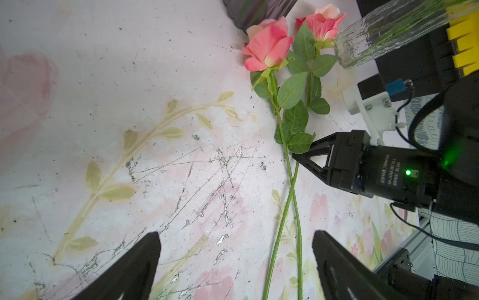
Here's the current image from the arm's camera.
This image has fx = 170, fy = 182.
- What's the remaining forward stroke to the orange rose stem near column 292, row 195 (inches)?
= 5.8
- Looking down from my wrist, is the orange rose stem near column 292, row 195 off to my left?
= No.
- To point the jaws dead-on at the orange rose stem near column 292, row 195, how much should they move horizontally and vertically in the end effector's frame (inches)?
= 3.5 to the right and 4.0 down
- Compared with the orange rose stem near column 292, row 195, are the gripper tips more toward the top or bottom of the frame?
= Bottom.
